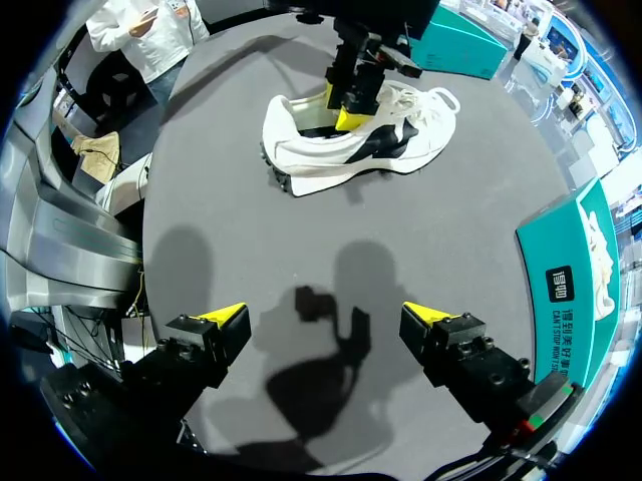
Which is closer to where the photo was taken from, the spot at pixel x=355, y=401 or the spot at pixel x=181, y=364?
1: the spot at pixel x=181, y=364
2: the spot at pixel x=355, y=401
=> 1: the spot at pixel x=181, y=364
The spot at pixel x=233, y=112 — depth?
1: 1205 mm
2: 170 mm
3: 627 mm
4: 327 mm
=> 4: 327 mm
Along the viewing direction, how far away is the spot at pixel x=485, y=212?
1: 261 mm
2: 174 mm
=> 1: 261 mm
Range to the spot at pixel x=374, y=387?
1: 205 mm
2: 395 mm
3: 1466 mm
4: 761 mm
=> 1: 205 mm
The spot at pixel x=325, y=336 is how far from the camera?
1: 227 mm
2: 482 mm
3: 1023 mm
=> 1: 227 mm
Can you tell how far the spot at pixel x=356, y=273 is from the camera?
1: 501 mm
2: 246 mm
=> 2: 246 mm
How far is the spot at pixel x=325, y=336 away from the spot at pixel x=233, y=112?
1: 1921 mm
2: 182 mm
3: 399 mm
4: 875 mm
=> 3: 399 mm
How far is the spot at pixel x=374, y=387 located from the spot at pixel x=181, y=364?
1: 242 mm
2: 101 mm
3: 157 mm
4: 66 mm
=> 1: 242 mm
